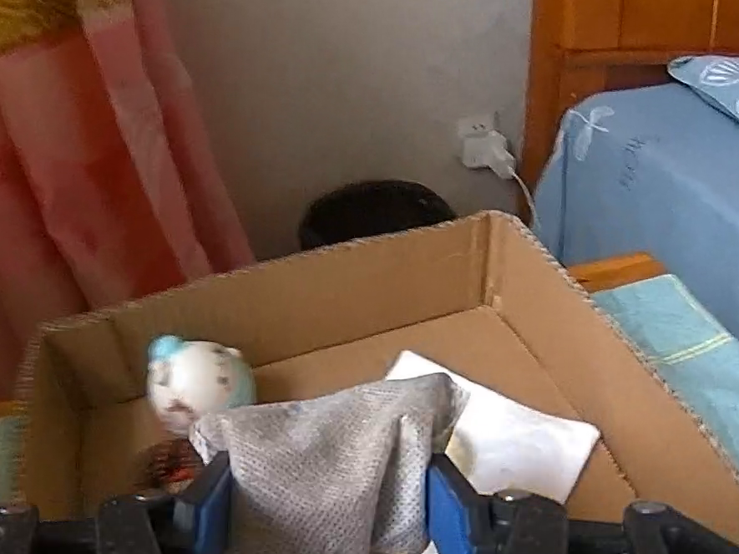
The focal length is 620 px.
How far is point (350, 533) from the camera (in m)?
0.136
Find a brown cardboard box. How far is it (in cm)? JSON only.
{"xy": [473, 295], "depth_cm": 35.2}
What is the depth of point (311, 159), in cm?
104.4
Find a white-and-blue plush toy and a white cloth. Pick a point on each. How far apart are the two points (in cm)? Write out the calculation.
White-and-blue plush toy: at (189, 378), depth ≈ 26.6 cm
White cloth: at (505, 445), depth ≈ 26.7 cm
Offset in the image plane ≈ 14.3 cm
Depth offset = 26.7 − 26.6 = 0.1 cm
Total distance = √(offset in the image plane² + depth offset²) = √(14.3² + 0.1²) = 14.3 cm
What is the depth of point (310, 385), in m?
0.323
